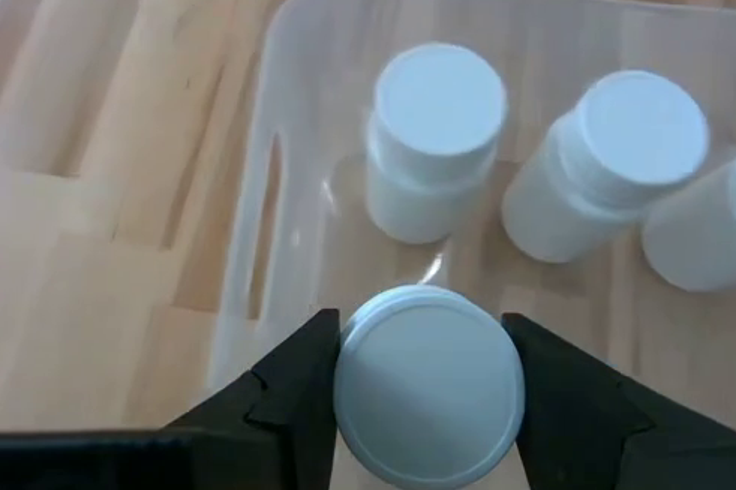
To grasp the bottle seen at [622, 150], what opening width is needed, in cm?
approx. 4.0 cm

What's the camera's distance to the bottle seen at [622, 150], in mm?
approx. 141 mm

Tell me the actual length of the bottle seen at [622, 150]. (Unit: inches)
approx. 3.2 in

